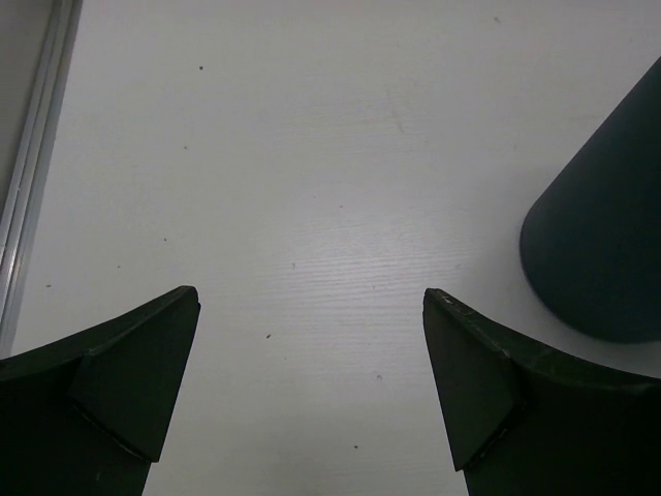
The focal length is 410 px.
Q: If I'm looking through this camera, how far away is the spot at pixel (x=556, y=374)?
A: 2.8 inches
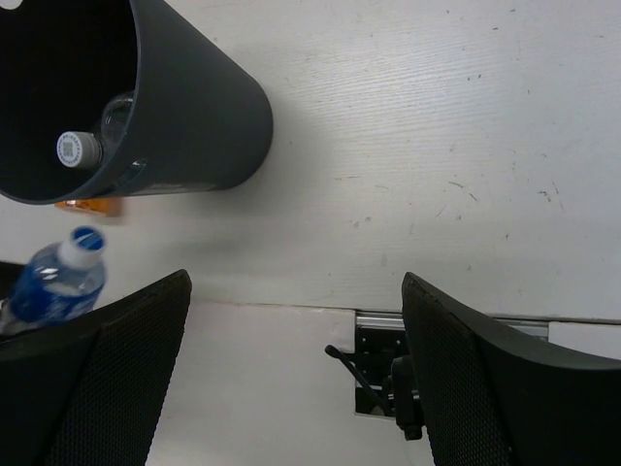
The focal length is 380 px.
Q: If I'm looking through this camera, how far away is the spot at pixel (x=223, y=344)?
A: 20.3 inches
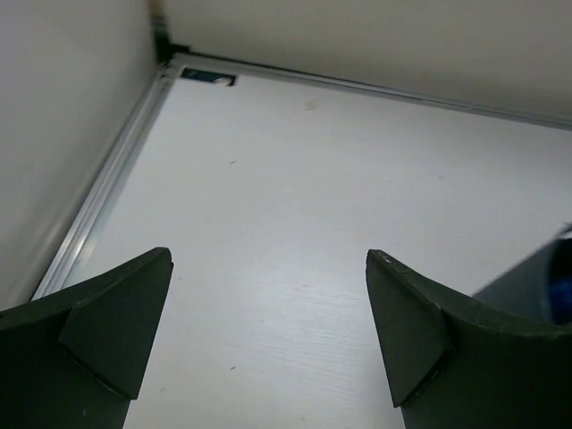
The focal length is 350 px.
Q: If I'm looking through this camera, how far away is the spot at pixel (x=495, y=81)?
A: 26.0 inches
